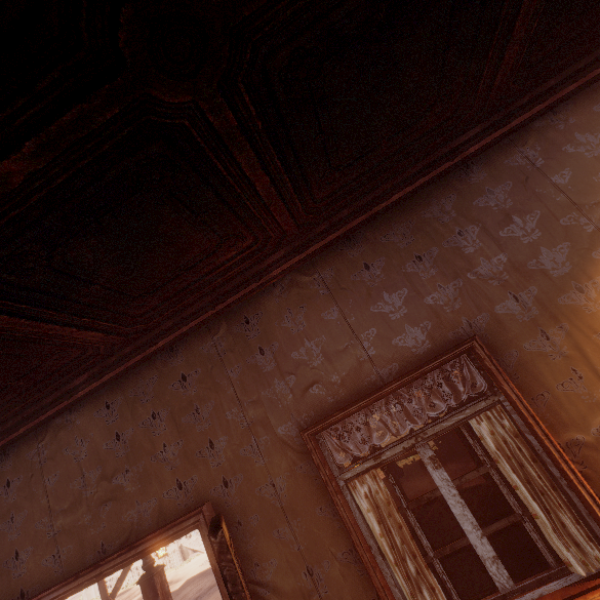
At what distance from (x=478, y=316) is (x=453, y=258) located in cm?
51

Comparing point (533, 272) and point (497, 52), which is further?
point (533, 272)

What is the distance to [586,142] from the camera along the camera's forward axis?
2.73m

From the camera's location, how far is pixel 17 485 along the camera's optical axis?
10.8 ft

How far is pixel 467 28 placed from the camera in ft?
6.38

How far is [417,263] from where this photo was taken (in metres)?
2.83

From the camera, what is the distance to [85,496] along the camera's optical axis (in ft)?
10.1

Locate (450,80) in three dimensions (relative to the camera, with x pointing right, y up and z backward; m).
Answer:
(1.01, 1.48, -2.25)

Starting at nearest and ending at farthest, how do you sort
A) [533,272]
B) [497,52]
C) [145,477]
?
1. [497,52]
2. [533,272]
3. [145,477]

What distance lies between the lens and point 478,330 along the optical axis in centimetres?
258

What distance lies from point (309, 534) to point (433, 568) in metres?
1.28

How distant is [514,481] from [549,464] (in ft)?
0.83

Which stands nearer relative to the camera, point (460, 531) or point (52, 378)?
point (460, 531)

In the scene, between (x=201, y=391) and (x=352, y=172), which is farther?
(x=201, y=391)

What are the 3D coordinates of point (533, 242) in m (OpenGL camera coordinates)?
(1.85, 0.46, -2.64)

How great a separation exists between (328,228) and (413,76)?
1.29m

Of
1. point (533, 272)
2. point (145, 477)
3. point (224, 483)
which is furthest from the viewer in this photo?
point (145, 477)

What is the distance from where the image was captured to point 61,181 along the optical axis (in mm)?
1539

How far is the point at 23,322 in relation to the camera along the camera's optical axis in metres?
2.23

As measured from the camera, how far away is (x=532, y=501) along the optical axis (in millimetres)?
2198

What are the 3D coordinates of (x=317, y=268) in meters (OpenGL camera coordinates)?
(0.16, 0.30, -3.05)

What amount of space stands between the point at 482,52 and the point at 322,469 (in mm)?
3110

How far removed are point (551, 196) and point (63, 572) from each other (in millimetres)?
5378
